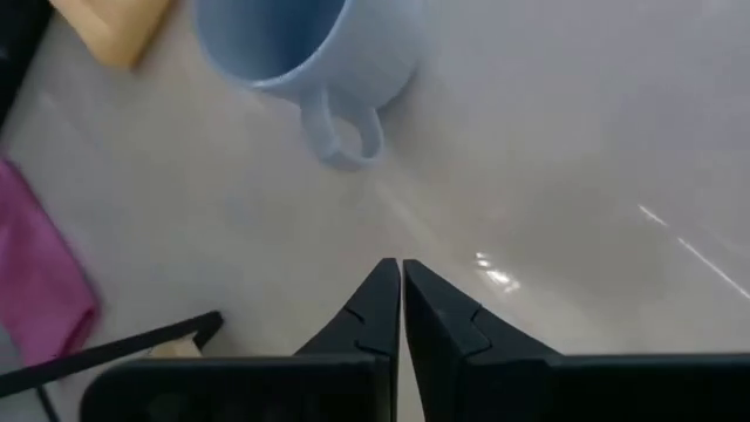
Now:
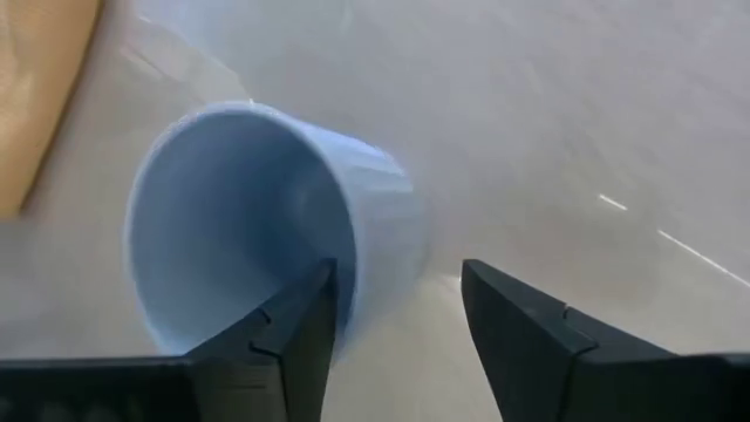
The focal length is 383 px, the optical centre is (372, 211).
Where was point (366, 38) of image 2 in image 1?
out of view
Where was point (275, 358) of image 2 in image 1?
on the gripper
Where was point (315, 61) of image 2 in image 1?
out of view
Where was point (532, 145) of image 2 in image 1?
[631, 21]
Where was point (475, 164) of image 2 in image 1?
[571, 37]
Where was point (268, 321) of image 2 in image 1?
on the gripper
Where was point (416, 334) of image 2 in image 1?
[484, 191]
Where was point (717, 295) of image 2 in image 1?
out of view
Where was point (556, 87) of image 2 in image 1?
out of view
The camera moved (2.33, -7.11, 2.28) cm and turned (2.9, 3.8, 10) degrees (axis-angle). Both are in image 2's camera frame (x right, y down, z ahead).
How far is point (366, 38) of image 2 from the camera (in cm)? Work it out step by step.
In image 1: out of view, so can't triangulate
Depth ~ 19.6 cm
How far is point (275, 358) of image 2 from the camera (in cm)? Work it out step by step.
In image 1: it moves with the camera, so can't triangulate
Depth ~ 5.6 cm
